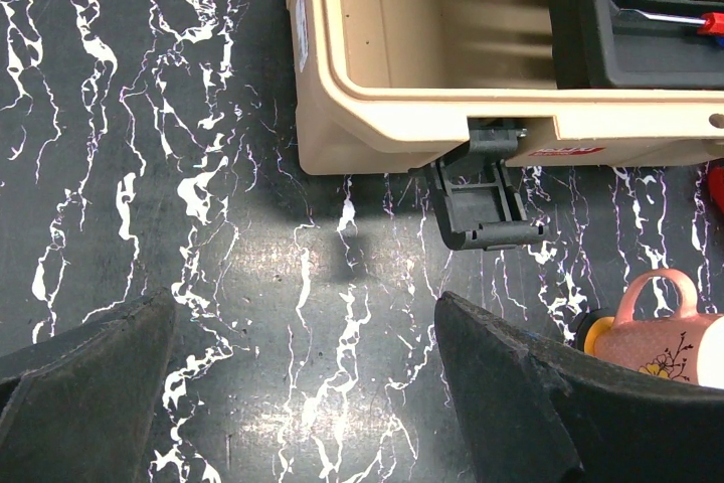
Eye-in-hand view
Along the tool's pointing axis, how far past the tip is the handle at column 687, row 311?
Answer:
Estimated 8.6 cm.
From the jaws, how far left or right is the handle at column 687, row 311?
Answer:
Roughly 28.5 cm right for the handle at column 687, row 311.
